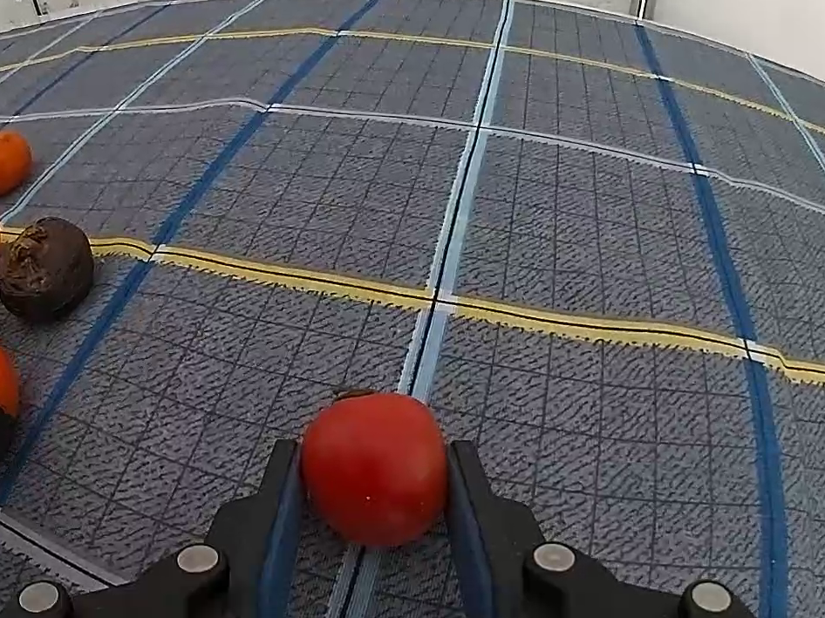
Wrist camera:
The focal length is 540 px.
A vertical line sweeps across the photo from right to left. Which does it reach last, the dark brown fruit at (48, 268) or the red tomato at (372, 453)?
the dark brown fruit
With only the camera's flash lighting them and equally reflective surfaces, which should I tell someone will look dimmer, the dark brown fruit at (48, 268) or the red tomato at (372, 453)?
the dark brown fruit
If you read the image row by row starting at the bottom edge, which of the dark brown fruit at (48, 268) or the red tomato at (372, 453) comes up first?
the red tomato
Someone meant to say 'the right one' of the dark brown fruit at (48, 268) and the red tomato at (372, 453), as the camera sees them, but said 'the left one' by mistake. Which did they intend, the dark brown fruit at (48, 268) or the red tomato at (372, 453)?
the red tomato
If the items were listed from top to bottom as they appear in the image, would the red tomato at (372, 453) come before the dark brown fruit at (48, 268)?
no
